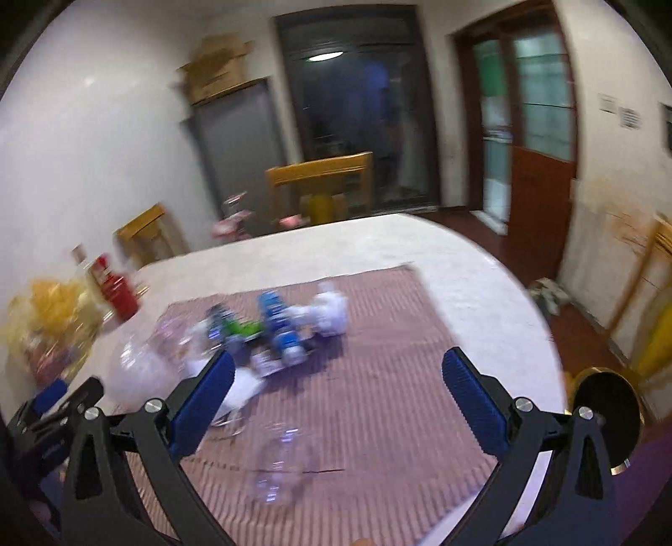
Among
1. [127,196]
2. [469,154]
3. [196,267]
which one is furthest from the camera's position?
[469,154]

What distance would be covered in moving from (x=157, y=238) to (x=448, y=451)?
1437mm

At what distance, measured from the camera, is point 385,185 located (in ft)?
9.169

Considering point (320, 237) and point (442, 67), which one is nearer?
point (320, 237)

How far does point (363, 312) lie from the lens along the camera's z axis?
0.441 meters

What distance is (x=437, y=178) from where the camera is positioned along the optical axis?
101.68 inches

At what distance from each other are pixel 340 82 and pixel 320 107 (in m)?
0.351

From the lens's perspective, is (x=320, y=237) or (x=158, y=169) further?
(x=158, y=169)

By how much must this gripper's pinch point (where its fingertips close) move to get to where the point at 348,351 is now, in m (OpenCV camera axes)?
(0.013, 0.074, 0.244)

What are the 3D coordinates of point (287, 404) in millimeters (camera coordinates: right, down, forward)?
(-69, 169, 308)

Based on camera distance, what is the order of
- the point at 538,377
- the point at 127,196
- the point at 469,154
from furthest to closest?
the point at 469,154 > the point at 127,196 > the point at 538,377

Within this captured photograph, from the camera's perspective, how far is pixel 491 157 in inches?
92.26

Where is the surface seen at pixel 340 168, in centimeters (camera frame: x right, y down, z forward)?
(0.5, -41.3, 91.8)

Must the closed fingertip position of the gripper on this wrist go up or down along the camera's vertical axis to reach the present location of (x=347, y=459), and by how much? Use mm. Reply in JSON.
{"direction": "down", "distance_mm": 167}

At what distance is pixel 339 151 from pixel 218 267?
2.278 meters

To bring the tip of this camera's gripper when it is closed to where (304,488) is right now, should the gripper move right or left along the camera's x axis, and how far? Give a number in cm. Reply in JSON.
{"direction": "left", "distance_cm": 3.9}

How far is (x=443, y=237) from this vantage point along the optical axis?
2.052 ft

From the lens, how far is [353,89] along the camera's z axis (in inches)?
84.13

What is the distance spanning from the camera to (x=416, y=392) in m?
0.294

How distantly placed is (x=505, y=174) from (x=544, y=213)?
1013mm

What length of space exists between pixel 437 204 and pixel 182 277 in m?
2.779

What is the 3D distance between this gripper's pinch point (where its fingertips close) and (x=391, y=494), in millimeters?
204

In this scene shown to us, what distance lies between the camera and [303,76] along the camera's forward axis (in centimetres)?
199.7

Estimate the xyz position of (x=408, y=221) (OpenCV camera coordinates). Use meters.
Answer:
(0.206, -0.166, 0.740)

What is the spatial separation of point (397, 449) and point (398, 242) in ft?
1.638

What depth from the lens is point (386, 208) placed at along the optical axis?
2.889 metres

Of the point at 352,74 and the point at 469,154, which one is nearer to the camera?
the point at 352,74
